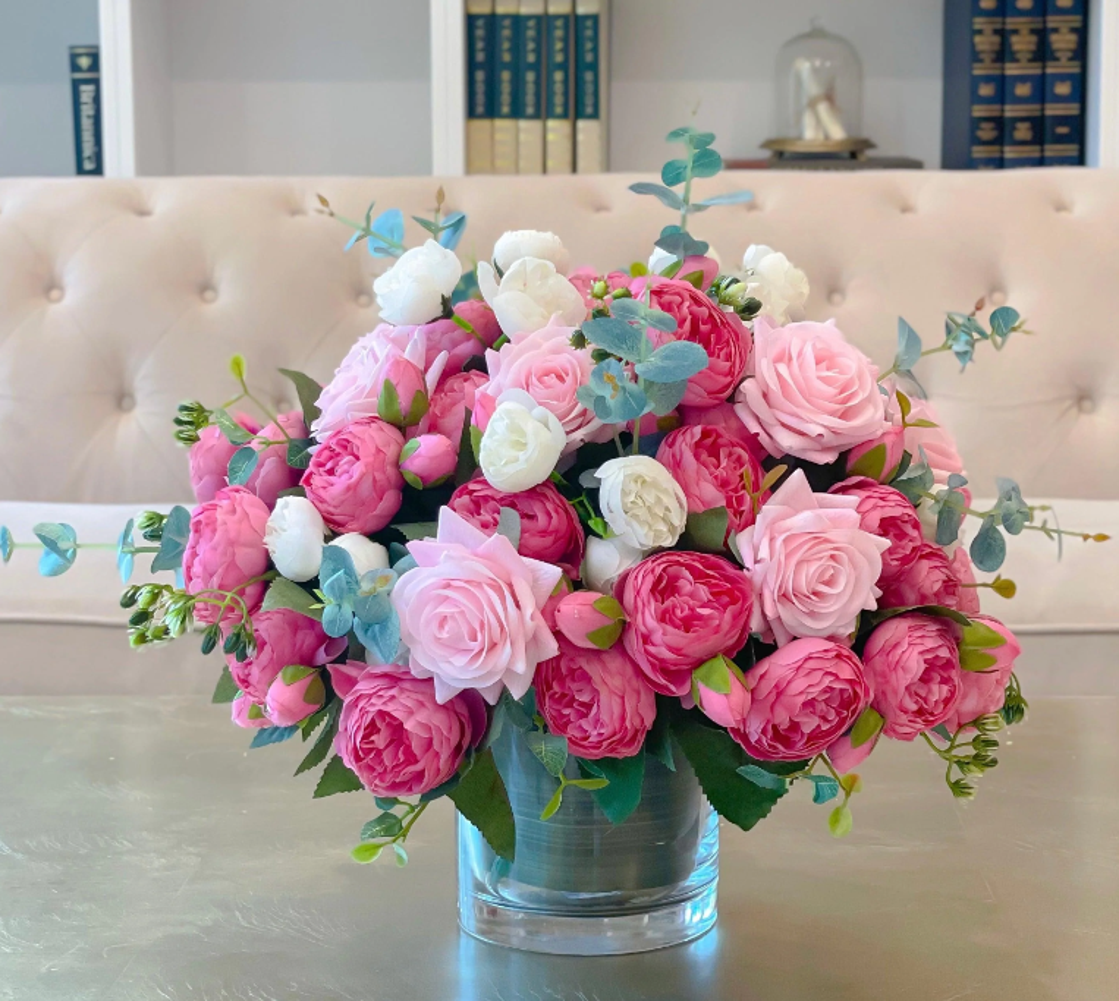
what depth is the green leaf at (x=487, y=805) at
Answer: That's 92.3 cm.
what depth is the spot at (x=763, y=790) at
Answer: That's 92.9 cm.
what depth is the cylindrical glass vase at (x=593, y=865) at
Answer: That's 97.0 cm.
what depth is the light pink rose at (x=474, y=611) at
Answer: That's 86.0 cm.
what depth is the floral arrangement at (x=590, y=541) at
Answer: That's 91.6 cm.
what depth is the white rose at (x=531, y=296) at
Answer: That's 97.0 cm.
